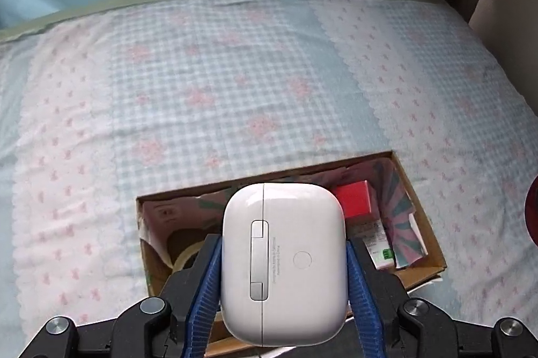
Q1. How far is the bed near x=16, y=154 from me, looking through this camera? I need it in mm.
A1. 393 millimeters or so.

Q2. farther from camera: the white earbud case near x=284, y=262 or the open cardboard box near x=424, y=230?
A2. It would be the open cardboard box.

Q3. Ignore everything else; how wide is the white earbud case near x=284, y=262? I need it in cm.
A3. I'd say 3.8 centimeters.

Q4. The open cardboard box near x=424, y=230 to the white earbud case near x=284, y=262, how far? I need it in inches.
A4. Roughly 12.7 inches.

